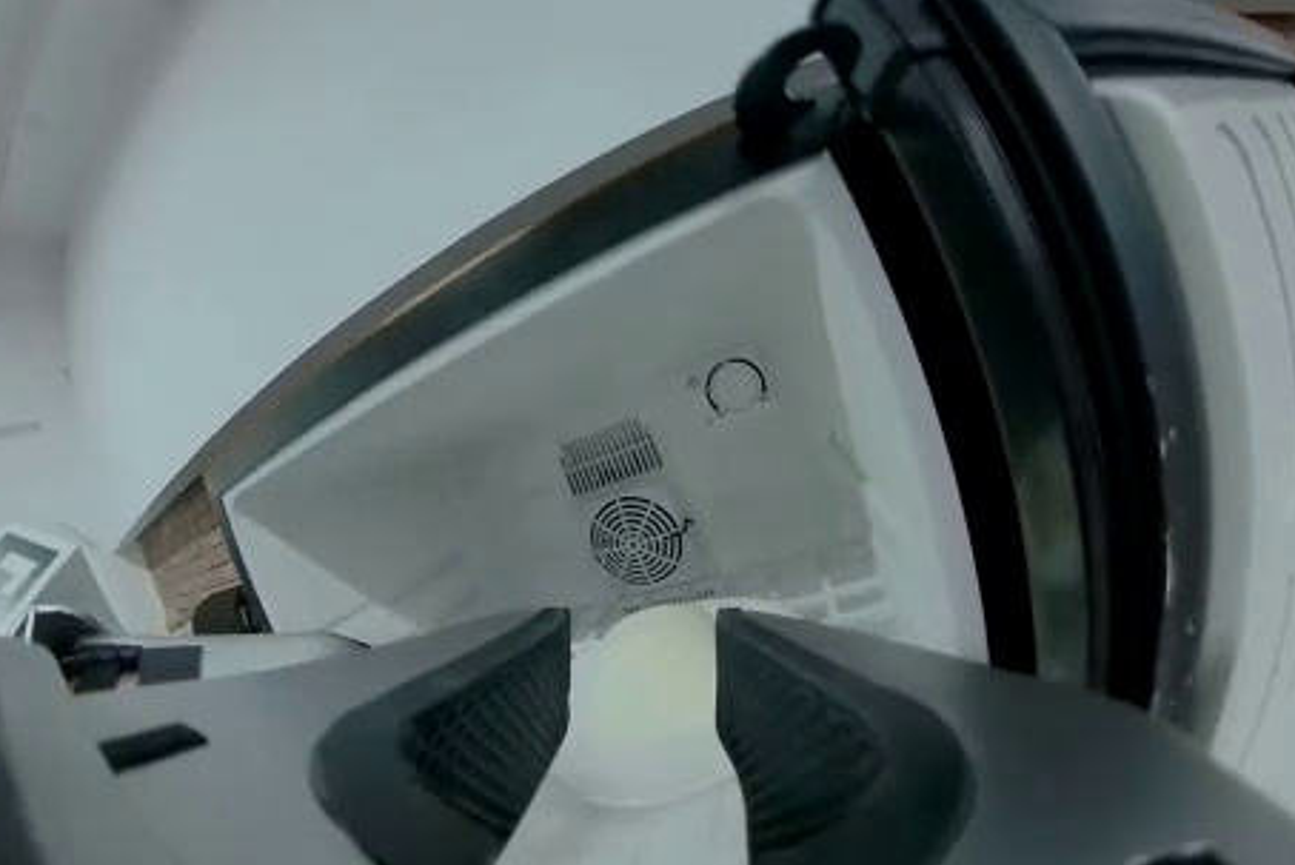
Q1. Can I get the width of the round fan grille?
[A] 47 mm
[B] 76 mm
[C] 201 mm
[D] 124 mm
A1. [B] 76 mm

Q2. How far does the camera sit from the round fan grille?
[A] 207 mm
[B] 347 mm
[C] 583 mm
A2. [B] 347 mm

